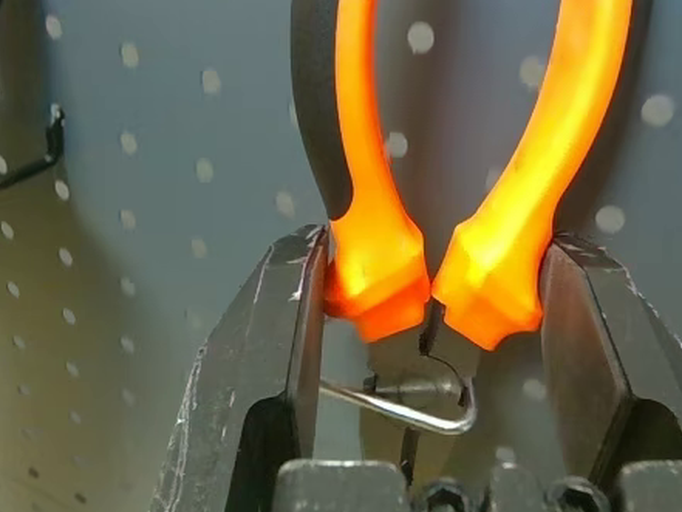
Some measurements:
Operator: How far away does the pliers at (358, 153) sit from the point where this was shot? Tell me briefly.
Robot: From the lens, the pliers at (358, 153) is about 11.3 cm away.
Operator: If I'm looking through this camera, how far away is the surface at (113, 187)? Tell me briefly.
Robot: The surface at (113, 187) appears at a camera distance of 18.2 cm.
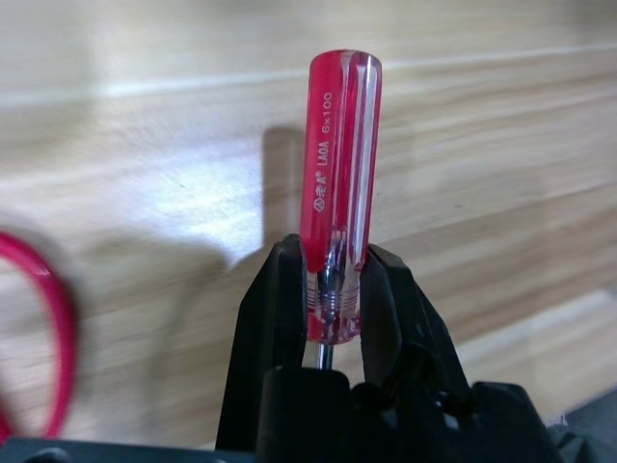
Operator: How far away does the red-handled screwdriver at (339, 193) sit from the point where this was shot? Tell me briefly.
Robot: From the lens, the red-handled screwdriver at (339, 193) is about 11.3 cm away.
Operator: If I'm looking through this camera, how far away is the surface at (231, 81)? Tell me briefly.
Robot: The surface at (231, 81) appears at a camera distance of 16.4 cm.
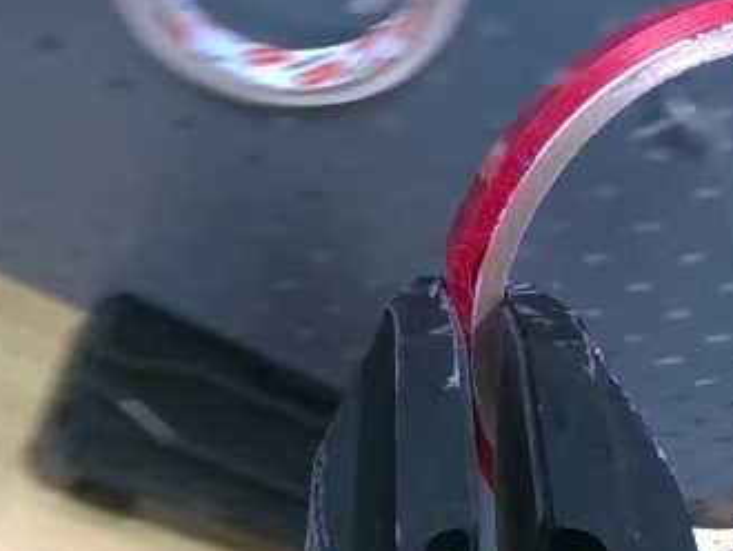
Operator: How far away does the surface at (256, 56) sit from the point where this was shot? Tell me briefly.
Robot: From the lens, the surface at (256, 56) is about 25.7 cm away.
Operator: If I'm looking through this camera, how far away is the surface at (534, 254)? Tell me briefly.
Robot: The surface at (534, 254) appears at a camera distance of 33.6 cm.
